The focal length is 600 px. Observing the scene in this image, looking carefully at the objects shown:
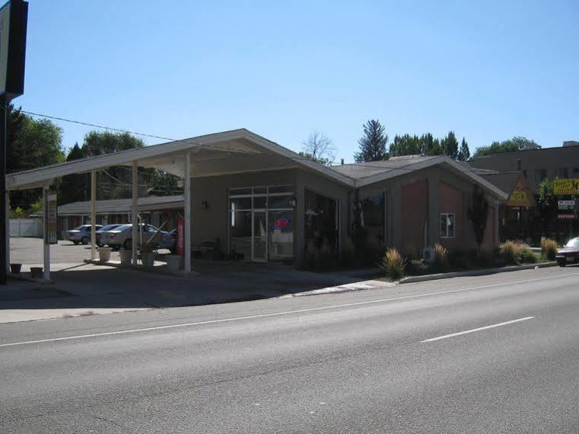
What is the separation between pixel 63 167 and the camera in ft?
59.3

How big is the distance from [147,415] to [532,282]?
17461 mm

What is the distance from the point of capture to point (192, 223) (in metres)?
29.2

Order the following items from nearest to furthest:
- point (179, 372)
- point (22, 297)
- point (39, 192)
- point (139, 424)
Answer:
point (139, 424), point (179, 372), point (22, 297), point (39, 192)

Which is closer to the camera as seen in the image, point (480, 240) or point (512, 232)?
point (480, 240)

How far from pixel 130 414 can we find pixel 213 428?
2.96ft

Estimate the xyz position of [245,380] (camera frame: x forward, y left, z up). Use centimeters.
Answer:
(688, 51, -190)

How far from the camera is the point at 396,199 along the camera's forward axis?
92.8ft

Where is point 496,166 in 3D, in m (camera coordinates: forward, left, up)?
(65.25, -22.40, 5.44)

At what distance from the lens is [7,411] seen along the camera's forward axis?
5.64m

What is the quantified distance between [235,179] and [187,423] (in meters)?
21.9

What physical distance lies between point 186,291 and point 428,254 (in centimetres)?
1205

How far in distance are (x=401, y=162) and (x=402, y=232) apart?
4.09 m

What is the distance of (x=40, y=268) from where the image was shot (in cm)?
1958

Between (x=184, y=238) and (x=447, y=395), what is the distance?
15766 mm

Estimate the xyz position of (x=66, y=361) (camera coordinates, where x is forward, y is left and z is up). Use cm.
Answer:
(793, 300, -196)

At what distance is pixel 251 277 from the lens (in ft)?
69.1

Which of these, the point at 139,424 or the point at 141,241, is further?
the point at 141,241

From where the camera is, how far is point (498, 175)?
150ft

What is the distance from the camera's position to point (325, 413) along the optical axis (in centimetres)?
565

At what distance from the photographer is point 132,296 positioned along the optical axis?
16.3 m

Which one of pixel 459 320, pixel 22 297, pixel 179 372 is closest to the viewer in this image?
pixel 179 372

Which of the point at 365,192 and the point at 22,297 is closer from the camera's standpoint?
the point at 22,297
